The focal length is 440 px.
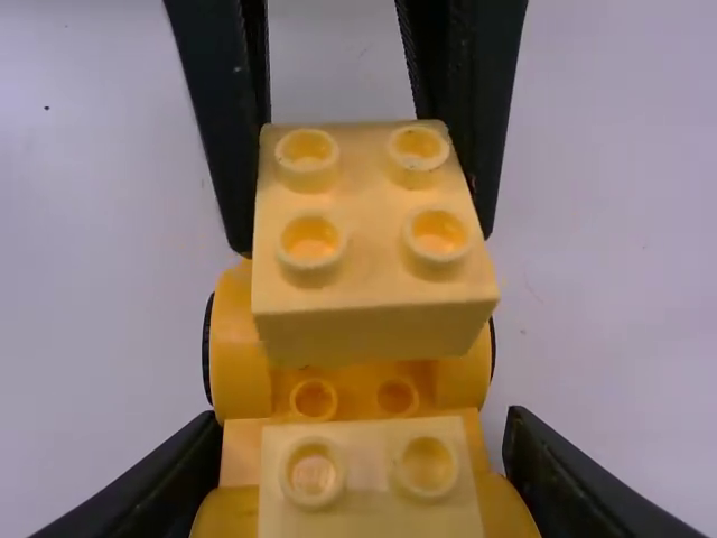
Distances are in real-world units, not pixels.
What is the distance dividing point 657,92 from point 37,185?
24.7 centimetres

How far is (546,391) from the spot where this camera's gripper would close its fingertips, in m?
0.053

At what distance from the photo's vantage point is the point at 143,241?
13.2cm

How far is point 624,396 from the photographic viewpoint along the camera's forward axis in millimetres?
116

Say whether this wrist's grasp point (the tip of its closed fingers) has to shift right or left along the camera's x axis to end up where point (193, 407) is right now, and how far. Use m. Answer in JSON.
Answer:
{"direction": "left", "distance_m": 0.041}

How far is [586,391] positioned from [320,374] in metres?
0.079

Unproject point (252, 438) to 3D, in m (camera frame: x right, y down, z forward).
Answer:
(-0.018, 0.027, 0.072)

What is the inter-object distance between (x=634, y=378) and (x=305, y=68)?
0.538ft

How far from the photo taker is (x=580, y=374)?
0.389 ft

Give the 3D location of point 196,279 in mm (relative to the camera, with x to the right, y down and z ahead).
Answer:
(-47, 2, 126)

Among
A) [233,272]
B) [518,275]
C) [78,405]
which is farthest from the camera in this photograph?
[518,275]

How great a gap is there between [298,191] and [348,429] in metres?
0.035

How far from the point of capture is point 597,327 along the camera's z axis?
127 mm

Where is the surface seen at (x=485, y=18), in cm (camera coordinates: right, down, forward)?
(1.8, -3.6, 6.1)

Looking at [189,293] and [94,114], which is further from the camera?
[94,114]

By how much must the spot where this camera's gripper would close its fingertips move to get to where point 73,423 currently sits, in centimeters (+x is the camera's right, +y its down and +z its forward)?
(-6.9, 0.0, 0.8)

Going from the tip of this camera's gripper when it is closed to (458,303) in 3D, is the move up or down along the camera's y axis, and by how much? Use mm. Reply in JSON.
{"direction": "up", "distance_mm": 31}

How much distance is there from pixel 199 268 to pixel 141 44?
122 mm

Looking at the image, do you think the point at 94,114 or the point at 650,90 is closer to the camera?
the point at 94,114

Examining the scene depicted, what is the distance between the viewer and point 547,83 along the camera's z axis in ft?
0.625

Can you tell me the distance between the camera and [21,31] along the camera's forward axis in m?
0.184

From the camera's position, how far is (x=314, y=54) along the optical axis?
190 millimetres

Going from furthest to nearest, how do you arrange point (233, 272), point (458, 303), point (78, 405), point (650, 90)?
point (650, 90), point (78, 405), point (233, 272), point (458, 303)

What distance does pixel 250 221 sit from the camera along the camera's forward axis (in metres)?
0.066

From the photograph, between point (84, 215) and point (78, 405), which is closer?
point (78, 405)

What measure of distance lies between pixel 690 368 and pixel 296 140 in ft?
0.411

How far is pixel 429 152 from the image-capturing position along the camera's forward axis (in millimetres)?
69
